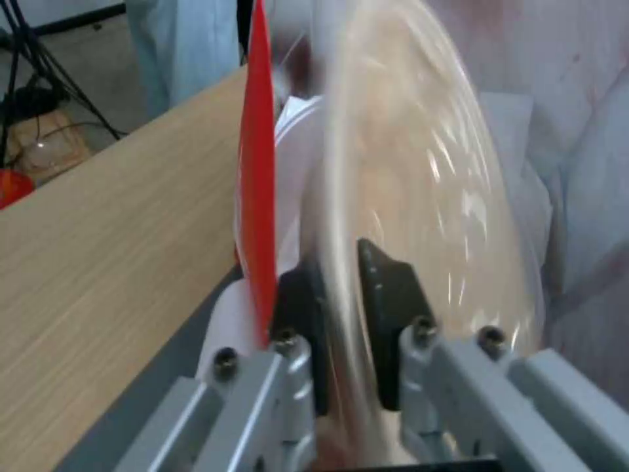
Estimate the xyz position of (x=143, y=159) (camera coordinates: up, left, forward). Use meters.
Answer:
(0.086, 0.235, 0.436)

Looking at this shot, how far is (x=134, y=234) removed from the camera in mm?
371

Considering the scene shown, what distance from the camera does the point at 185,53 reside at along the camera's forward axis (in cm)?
81.1

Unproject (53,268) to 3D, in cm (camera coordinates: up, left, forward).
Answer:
(-2.0, 28.0, 33.8)

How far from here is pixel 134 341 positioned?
307 mm

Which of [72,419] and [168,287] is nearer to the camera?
[72,419]

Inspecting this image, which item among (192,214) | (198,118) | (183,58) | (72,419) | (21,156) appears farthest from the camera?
(21,156)

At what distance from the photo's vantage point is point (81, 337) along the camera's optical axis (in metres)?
0.304

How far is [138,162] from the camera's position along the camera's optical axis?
43.2cm

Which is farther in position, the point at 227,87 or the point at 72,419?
the point at 227,87

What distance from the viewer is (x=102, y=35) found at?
6.858 feet

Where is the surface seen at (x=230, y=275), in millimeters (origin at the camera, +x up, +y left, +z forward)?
(-27, 92, 352)

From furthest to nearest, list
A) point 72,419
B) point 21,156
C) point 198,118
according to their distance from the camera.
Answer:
1. point 21,156
2. point 198,118
3. point 72,419

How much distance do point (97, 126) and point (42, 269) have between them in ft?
5.270

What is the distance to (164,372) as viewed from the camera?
0.296m

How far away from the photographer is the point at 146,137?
45.9 cm

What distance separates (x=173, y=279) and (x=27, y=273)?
0.150 m

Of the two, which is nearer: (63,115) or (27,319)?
(27,319)

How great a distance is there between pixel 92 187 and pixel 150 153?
0.257 feet

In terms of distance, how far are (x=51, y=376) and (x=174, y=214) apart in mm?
172

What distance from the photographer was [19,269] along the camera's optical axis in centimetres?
33.4

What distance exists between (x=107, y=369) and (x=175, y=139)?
0.264 metres

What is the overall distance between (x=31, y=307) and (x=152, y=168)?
7.09 inches
